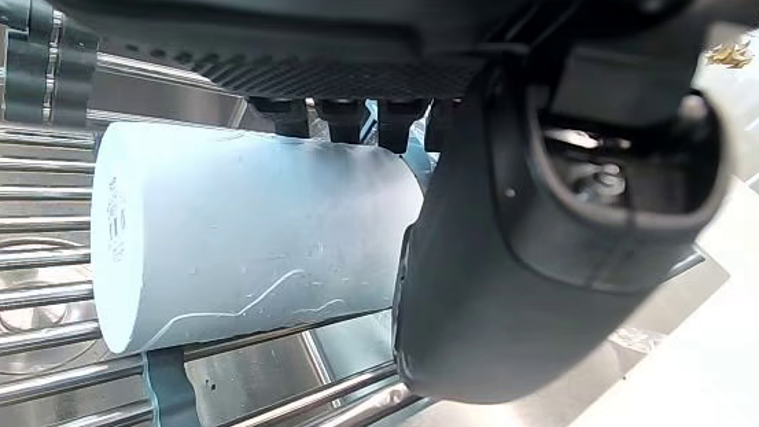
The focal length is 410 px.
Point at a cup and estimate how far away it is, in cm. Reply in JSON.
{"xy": [238, 229], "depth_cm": 9.7}
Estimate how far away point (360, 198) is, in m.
0.112
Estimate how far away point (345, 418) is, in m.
0.134
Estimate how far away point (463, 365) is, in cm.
7.4
